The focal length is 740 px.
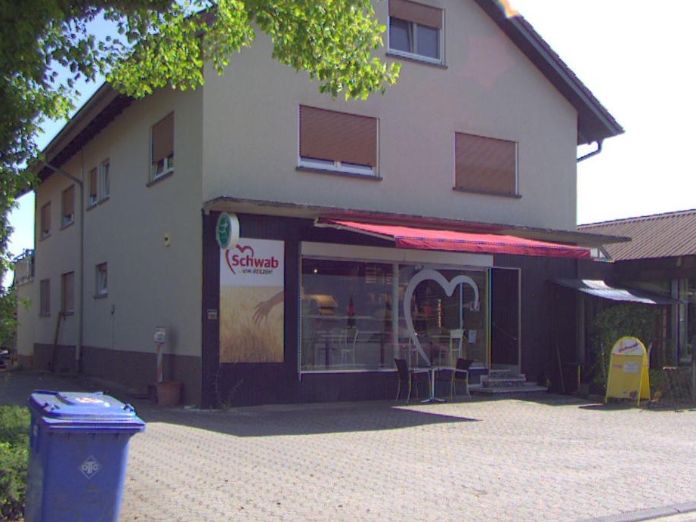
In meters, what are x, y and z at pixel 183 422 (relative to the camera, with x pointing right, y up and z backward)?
(-2.52, -2.37, -11.05)

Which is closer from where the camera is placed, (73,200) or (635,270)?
(635,270)

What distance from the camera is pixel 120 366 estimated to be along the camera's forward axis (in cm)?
1725

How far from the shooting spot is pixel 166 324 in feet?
48.4

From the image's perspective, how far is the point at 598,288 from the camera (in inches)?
684

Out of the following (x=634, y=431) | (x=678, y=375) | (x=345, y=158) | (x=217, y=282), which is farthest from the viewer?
(x=678, y=375)

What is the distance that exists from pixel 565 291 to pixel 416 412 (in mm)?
7548

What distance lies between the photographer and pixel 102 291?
18.8m

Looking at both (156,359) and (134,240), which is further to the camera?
(134,240)

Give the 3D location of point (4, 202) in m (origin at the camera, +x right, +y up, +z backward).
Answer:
(-3.51, 0.58, -7.36)

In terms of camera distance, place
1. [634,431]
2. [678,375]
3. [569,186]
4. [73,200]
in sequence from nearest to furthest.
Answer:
[634,431], [678,375], [569,186], [73,200]

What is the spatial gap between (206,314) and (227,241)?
1395mm

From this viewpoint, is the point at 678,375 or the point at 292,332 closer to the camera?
the point at 292,332

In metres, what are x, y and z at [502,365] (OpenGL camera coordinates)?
(3.63, -2.40, -17.99)

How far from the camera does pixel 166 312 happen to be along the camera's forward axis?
48.3 feet

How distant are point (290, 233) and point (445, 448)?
615cm

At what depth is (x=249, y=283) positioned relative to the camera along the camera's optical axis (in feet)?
45.9

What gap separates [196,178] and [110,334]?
6.30 metres

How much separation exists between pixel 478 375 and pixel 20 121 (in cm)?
1247

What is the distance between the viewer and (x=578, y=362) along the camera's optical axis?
749 inches

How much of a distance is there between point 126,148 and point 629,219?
47.1 ft

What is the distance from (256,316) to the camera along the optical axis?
14025 mm

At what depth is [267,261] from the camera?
1425 centimetres
